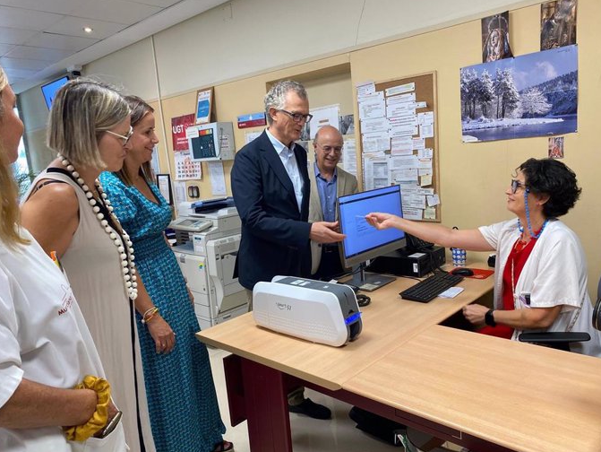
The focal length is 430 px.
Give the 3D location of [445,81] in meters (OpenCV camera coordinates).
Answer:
(0.87, -0.86, 2.58)

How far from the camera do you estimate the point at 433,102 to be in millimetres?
2630

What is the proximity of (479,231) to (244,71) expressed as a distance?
8.24 feet

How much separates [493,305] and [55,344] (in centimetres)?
191

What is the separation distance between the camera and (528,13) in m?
2.24

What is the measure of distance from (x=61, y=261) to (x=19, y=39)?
4.34 metres

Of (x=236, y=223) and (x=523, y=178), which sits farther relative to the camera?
(x=236, y=223)

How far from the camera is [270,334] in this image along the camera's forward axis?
167 cm

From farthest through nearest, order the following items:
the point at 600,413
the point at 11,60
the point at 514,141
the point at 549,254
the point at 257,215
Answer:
the point at 11,60 → the point at 514,141 → the point at 257,215 → the point at 549,254 → the point at 600,413

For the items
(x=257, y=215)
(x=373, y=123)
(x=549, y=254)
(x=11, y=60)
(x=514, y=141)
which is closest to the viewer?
(x=549, y=254)

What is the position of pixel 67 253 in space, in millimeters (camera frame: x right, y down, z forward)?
(-700, 82, 1302)

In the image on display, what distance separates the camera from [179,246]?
369 cm

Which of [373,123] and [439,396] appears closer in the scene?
[439,396]

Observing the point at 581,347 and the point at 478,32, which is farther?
the point at 478,32

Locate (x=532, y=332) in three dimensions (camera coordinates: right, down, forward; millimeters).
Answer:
(909, 416, 1686)

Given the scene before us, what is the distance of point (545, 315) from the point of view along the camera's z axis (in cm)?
169

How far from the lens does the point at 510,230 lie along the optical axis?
80.2 inches

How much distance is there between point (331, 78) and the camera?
11.0 ft

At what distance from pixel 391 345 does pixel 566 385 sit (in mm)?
532

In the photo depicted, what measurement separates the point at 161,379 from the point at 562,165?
1.87 metres

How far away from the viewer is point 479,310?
6.12 feet

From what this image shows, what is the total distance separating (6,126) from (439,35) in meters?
2.40

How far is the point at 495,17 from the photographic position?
233 cm
